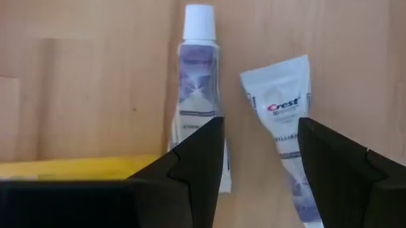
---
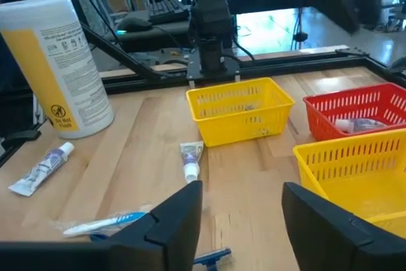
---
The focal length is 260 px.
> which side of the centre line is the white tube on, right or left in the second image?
left
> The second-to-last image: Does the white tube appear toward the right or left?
right
